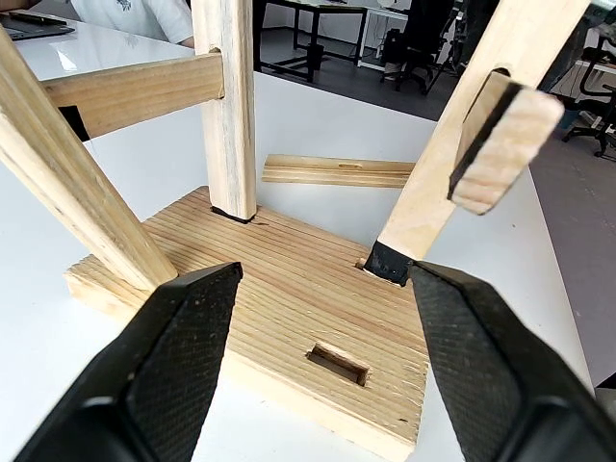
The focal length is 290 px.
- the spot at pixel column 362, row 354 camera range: 17.9 cm
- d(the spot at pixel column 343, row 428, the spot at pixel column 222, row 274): 12.4 cm
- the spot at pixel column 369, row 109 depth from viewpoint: 59.4 cm
